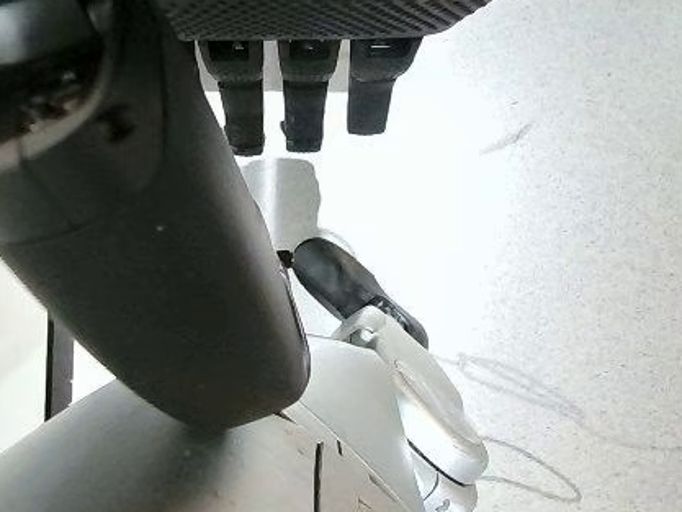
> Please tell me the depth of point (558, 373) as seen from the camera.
I'd estimate 688 mm.
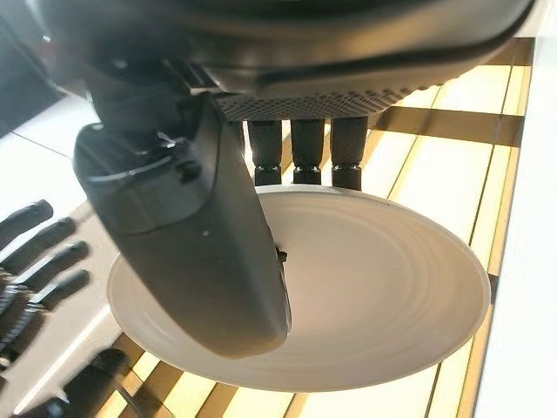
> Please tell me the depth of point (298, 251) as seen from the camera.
I'd estimate 133 mm.
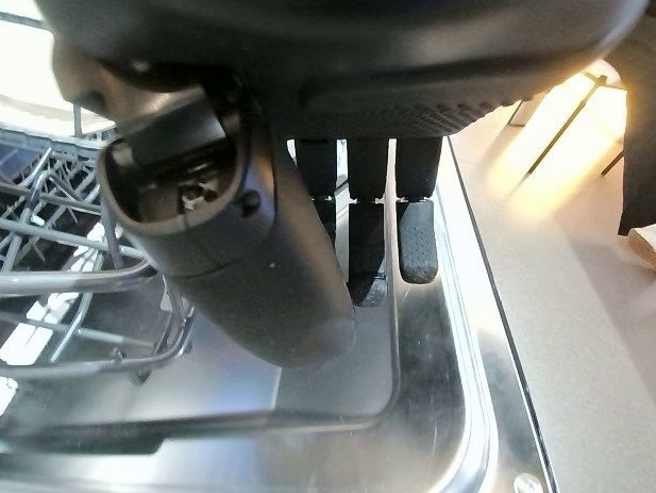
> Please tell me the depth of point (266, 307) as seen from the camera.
I'd estimate 71 mm.
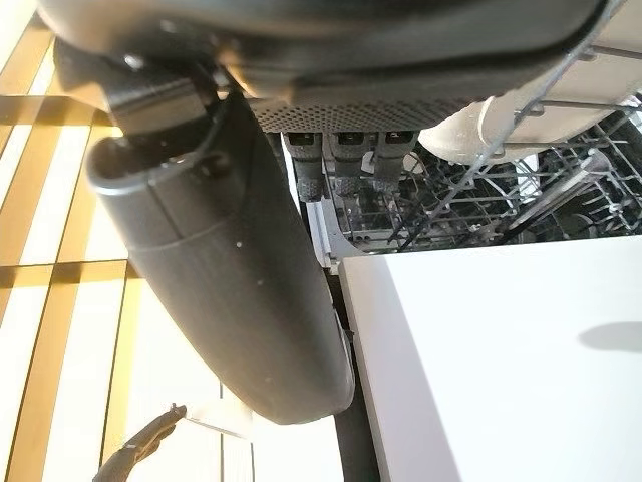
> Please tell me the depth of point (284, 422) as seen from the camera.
I'd estimate 87 mm.
